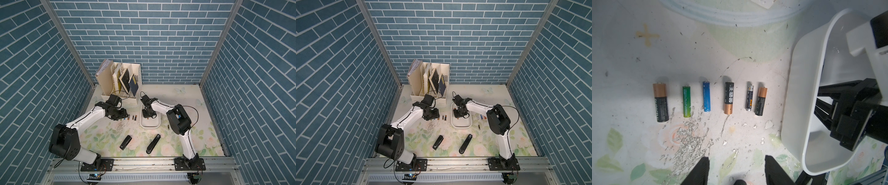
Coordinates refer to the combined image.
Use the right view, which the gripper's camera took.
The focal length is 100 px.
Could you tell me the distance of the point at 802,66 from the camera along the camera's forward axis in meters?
0.168

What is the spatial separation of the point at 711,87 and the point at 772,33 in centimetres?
13.5

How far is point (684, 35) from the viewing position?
14.1 centimetres

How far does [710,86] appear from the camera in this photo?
0.537 feet

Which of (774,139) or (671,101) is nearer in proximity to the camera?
(671,101)

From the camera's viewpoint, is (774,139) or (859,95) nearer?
(859,95)

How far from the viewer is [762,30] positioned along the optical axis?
0.565 ft

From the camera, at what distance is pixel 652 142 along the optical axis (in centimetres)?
15.3

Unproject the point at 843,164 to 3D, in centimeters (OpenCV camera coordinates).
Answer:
(21.3, 12.4, 20.6)

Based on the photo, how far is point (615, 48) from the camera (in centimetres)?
12.3

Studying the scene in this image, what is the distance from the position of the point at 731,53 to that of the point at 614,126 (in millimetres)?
185

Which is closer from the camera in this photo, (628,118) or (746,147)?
(628,118)

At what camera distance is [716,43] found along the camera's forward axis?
0.509ft

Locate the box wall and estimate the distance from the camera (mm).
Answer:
[800,96], 166 mm

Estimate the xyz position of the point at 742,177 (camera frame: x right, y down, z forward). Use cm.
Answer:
(1.1, 15.3, 21.5)

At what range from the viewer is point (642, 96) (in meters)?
0.139

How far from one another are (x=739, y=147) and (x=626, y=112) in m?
0.179

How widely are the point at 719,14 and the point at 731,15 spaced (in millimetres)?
19
